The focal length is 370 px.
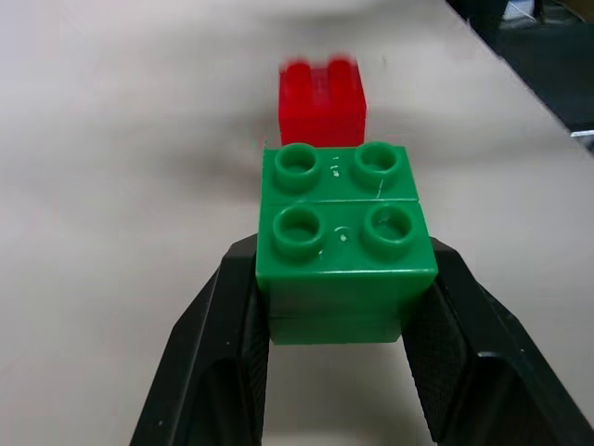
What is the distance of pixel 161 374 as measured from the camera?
5.8cm

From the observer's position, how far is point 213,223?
0.14 m

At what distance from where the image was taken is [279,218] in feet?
0.23

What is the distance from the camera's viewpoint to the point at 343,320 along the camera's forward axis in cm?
7.9

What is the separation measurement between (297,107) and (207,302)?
8.6cm

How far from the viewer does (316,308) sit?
76 mm

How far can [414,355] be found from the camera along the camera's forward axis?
0.252 ft

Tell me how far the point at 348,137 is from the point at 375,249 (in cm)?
7.7

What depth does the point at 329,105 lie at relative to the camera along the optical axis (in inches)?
5.08

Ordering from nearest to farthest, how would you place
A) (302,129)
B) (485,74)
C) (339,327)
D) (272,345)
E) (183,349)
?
(183,349), (339,327), (272,345), (302,129), (485,74)

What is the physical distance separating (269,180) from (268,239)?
0.62 inches

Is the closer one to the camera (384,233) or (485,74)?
(384,233)

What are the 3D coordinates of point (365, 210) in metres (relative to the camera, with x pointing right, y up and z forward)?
(0.014, 0.003, 0.076)

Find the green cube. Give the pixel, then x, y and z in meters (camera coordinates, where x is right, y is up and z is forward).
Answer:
(343, 242), at (0.009, -0.003, 0.072)

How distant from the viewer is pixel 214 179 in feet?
0.51

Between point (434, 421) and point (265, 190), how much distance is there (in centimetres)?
5.7

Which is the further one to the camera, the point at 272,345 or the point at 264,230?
the point at 272,345

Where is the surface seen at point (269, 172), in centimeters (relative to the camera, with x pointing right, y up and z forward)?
(-0.6, 1.2, 8.4)
